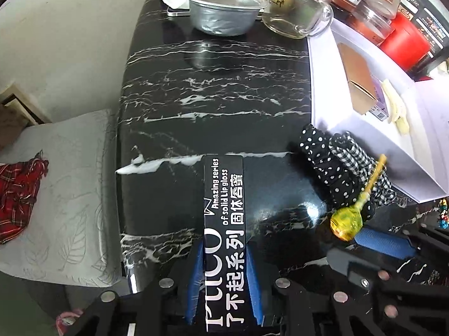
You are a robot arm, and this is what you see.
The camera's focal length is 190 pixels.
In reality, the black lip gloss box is 1.0 inches wide.
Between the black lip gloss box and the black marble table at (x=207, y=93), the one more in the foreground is the black lip gloss box.
